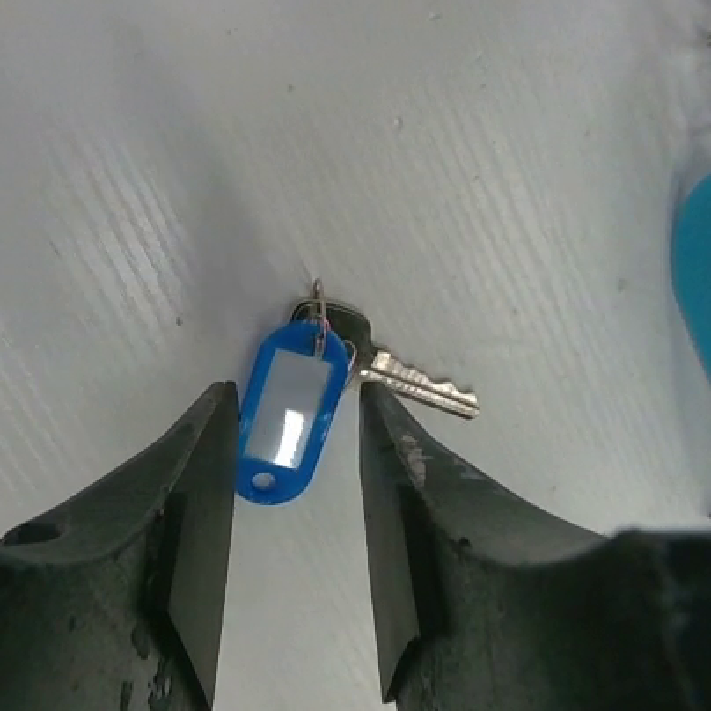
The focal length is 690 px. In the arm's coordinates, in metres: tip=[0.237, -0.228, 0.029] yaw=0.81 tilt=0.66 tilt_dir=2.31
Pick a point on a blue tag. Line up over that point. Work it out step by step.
Blue tag: pixel (293, 396)
Spot straight below the gripper: (293, 375)
Gap right in the picture ≈ 0.000 m
Gap up in the picture ≈ -0.006 m
Picture right, in the arm's axes = (cos(yaw), sin(yaw)) = (cos(0.81), sin(0.81)) = (0.689, 0.724)
Picture up, in the arm's axes = (-sin(yaw), cos(yaw)) = (-0.724, 0.689)
Move = gap right × picture right + gap up × picture up = 0.000 × (0.689, 0.724) + (-0.006) × (-0.724, 0.689) = (0.004, -0.004) m
New position = tip + move = (0.237, -0.228) + (0.004, -0.004) = (0.241, -0.232) m
Distance to move = √(0.004² + (-0.004)²) = 0.006 m
Lined up before the move (within 0.02 m)? 0.006 < 0.02, so yes
